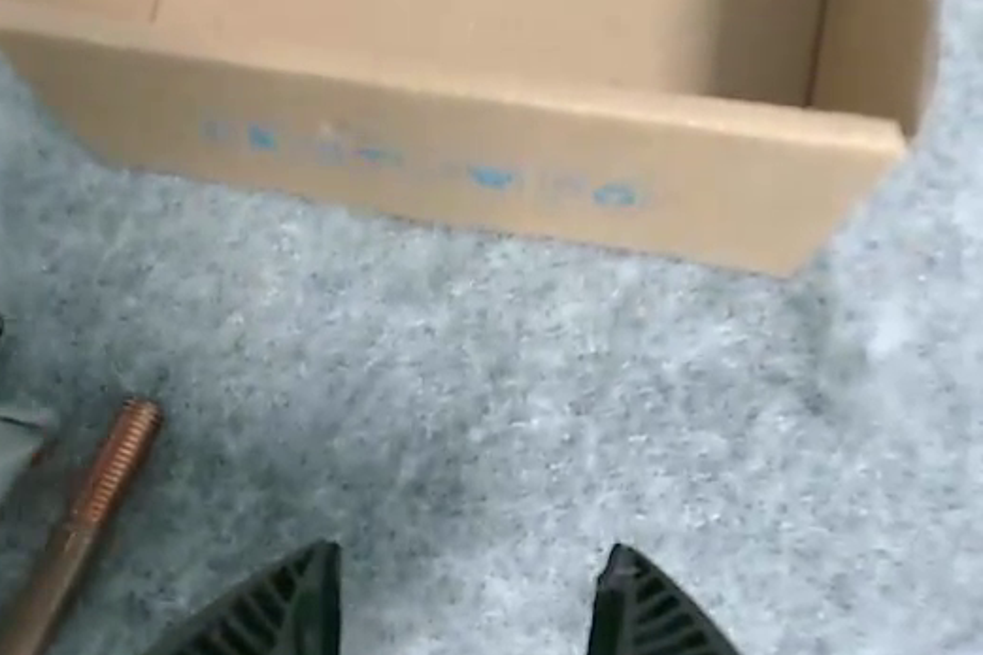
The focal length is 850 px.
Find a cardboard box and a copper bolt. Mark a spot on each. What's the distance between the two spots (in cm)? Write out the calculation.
Cardboard box: at (476, 133), depth ≈ 14.2 cm
Copper bolt: at (57, 571), depth ≈ 16.8 cm
Gap in the image plane ≈ 11.2 cm
Depth gap = 16.8 - 14.2 = 2.6 cm
Total distance = √(gap in the image plane² + depth gap²) = √(11.2² + 2.6²) = 11.5 cm
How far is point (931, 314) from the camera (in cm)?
16.8
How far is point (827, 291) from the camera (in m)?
0.171
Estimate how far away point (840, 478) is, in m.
0.163
